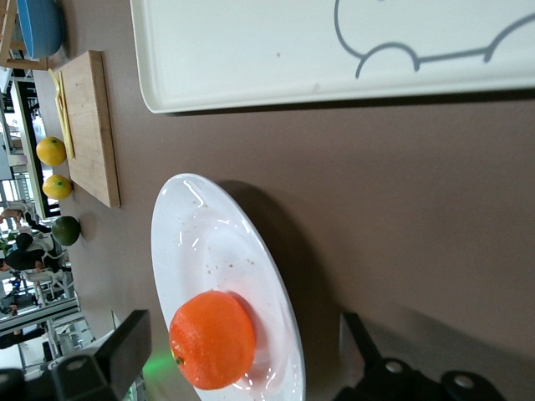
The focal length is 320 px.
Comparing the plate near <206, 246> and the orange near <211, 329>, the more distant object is the plate.
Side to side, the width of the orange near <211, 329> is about six centimetres.
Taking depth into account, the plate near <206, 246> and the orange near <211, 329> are eight centimetres apart.
